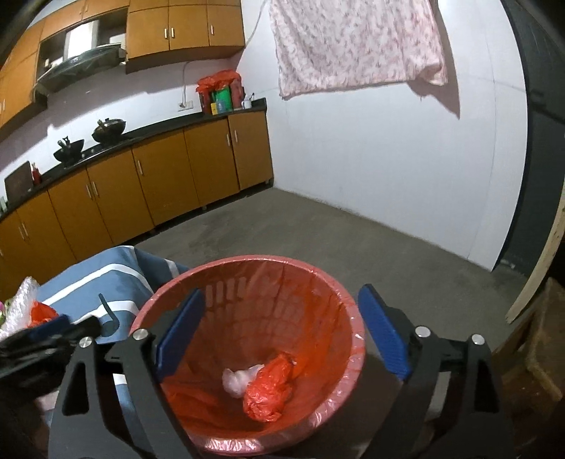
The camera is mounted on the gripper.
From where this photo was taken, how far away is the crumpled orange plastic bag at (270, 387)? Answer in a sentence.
The depth is 0.31 metres.
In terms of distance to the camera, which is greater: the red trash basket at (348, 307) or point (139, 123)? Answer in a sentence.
That would be point (139, 123).
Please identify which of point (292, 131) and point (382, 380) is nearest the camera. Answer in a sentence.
That would be point (382, 380).
